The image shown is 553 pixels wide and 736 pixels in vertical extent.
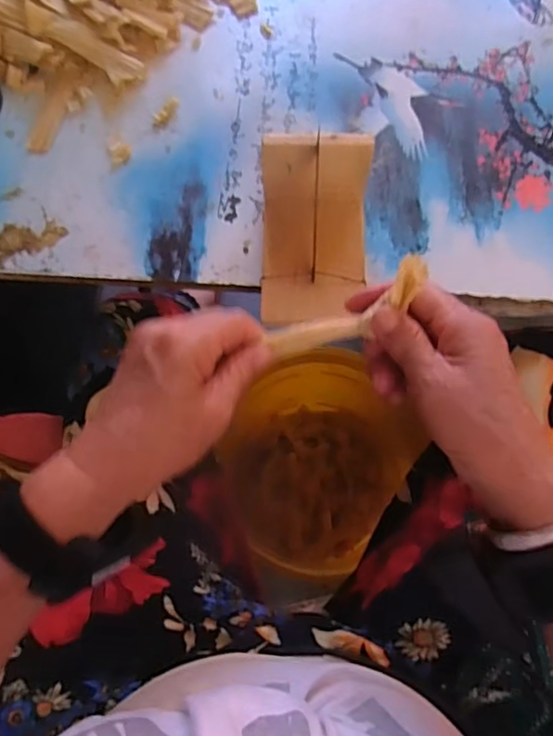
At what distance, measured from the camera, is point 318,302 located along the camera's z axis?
0.402m

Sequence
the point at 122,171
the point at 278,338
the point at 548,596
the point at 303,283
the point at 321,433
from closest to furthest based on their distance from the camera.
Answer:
the point at 548,596, the point at 278,338, the point at 303,283, the point at 122,171, the point at 321,433

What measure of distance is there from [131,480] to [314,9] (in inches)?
17.65

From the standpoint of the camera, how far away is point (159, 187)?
44.7 cm

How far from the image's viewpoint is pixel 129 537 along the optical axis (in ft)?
1.107

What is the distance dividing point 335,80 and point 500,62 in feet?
0.474

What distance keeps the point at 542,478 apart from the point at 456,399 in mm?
57

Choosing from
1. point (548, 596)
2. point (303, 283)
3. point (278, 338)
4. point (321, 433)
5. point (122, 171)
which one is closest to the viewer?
point (548, 596)

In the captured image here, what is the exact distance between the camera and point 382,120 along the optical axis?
467 mm

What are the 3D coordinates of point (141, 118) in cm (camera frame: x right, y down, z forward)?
(-11.0, -20.4, 46.3)

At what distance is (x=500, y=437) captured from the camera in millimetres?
292

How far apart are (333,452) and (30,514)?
604 millimetres

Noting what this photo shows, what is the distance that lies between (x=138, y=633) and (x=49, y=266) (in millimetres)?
278

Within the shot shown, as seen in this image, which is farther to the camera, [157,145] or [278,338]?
[157,145]

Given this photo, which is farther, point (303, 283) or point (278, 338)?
point (303, 283)

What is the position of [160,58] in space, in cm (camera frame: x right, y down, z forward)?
(-9.8, -26.1, 48.1)

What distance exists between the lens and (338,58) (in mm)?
488

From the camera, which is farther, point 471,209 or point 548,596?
point 471,209

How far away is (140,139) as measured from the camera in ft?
1.506

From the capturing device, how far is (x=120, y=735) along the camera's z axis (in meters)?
0.269

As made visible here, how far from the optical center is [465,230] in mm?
434

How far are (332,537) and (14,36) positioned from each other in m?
0.666

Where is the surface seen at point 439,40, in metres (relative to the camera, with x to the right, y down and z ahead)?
(0.142, -0.286, 0.496)
